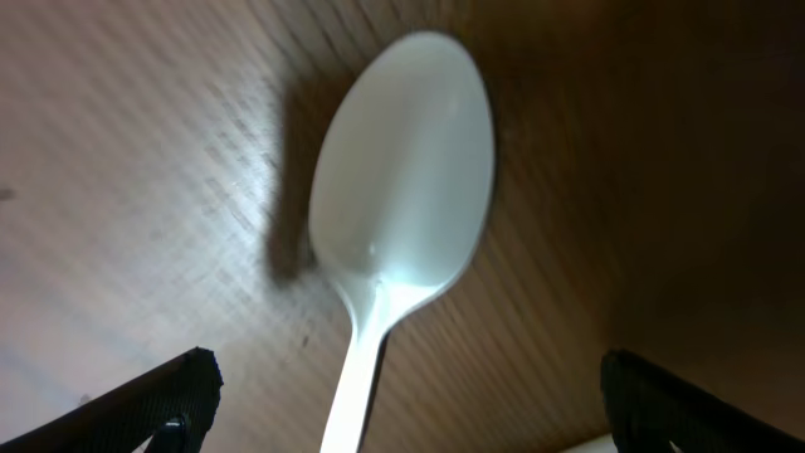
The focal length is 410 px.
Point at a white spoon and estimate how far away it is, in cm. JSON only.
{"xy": [406, 159], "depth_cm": 8.1}
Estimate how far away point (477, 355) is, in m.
0.109
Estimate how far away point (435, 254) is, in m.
0.092
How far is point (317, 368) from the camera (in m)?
0.118
